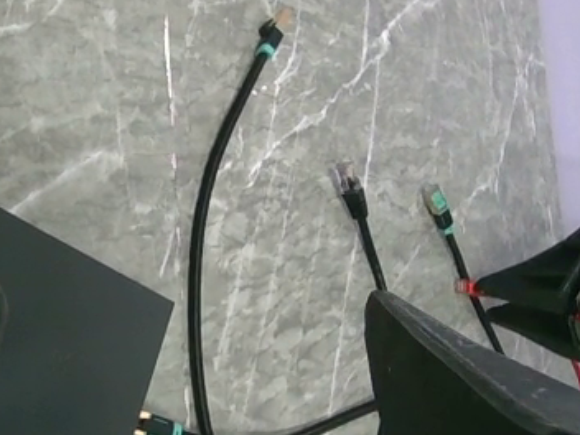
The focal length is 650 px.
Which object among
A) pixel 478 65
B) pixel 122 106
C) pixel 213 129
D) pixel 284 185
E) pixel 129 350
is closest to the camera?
pixel 129 350

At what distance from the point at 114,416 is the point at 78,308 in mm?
50

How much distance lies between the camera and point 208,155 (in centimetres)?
36.7

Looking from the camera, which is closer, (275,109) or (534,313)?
(275,109)

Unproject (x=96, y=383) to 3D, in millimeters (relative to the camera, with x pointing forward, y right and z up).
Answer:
(265, -82, -70)

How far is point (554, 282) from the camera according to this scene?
526mm

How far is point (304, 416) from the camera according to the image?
40.4 centimetres

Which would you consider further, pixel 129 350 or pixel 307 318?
pixel 307 318

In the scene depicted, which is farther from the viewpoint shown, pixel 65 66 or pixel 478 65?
pixel 478 65

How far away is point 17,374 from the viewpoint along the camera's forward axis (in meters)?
0.24

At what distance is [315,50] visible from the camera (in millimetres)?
459

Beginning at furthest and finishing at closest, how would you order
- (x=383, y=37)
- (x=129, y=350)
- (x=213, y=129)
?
(x=383, y=37) → (x=213, y=129) → (x=129, y=350)

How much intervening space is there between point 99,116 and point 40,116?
1.29 inches

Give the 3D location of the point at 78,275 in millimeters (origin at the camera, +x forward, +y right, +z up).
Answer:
(264, -90, -25)

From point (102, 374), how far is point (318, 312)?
18.8cm

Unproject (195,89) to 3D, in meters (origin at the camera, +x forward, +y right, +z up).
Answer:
(0.364, -0.054, 0.073)

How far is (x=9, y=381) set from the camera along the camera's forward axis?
0.24m

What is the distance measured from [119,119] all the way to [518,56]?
566 millimetres

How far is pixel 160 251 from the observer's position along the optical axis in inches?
13.06

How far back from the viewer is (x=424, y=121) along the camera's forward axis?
56.8 centimetres

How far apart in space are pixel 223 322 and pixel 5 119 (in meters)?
0.16

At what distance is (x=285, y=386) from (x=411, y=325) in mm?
287

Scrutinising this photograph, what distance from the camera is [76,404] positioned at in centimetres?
25.6
